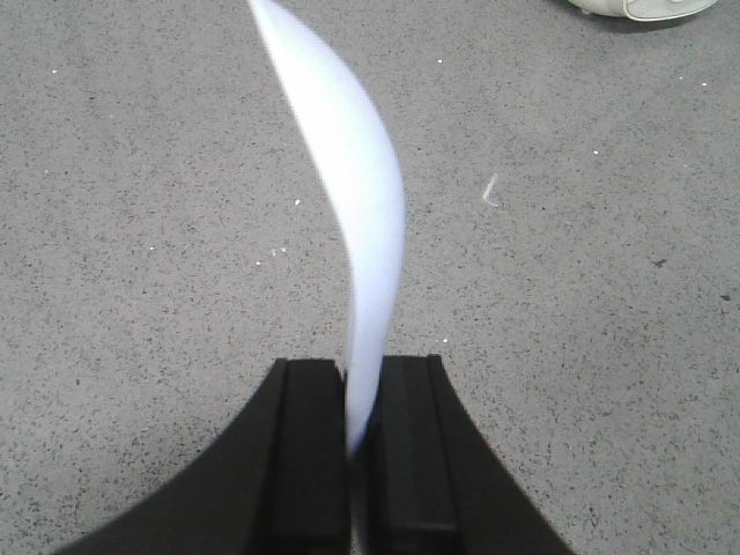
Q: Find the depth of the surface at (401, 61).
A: Around 0.553 m.
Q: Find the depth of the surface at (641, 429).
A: Around 0.389 m.
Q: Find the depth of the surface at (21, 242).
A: Around 0.408 m.
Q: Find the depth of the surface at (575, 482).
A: Around 0.366 m.
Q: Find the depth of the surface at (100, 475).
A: Around 0.337 m.
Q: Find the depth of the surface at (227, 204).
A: Around 0.445 m.
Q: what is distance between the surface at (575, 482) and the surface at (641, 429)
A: roughly 0.064 m
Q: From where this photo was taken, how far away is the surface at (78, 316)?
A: Around 0.385 m.
